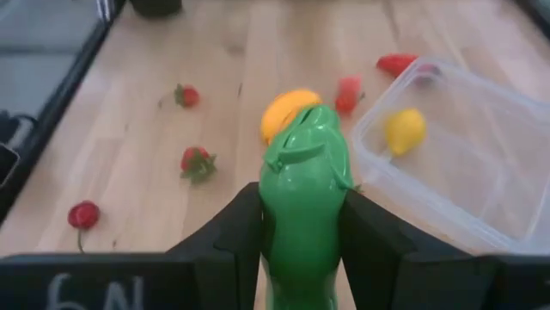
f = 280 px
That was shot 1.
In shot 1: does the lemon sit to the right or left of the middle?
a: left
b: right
b: right
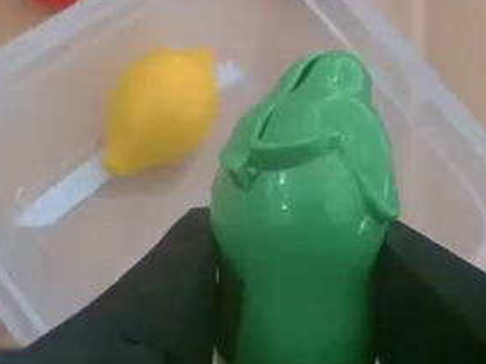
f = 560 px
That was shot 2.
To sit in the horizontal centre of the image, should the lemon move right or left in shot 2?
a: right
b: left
a: right
